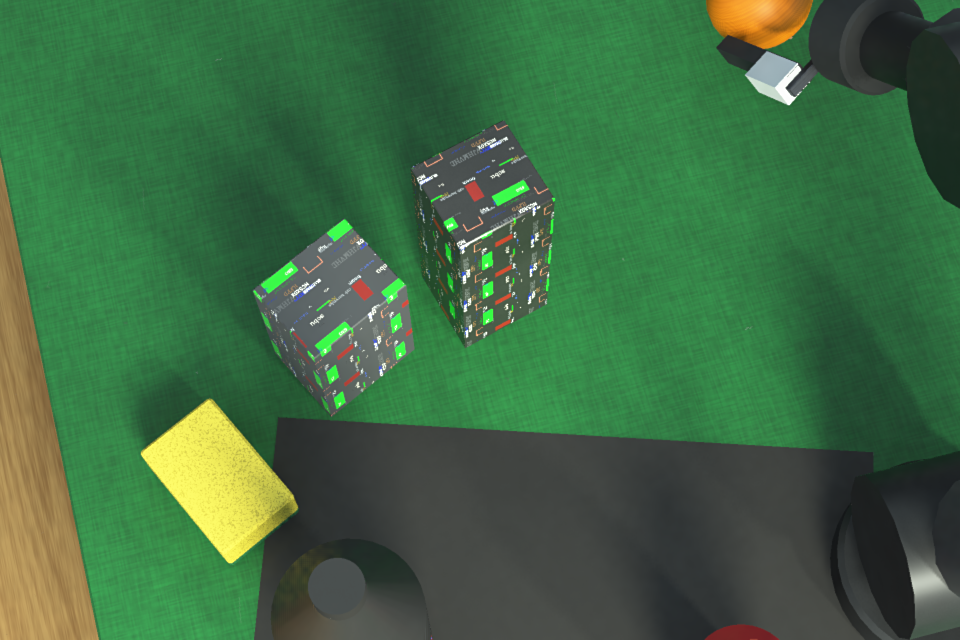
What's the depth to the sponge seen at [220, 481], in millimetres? 1207 mm
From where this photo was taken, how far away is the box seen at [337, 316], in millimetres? 1154 mm
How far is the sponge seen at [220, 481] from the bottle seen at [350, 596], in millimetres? 324 mm
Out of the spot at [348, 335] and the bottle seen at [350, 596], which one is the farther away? The spot at [348, 335]
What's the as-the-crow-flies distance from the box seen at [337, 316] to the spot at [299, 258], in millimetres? 50 mm
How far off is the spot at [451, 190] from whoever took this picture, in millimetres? 1119 mm
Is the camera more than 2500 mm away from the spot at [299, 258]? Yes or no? No
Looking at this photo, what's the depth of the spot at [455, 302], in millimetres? 1222 mm
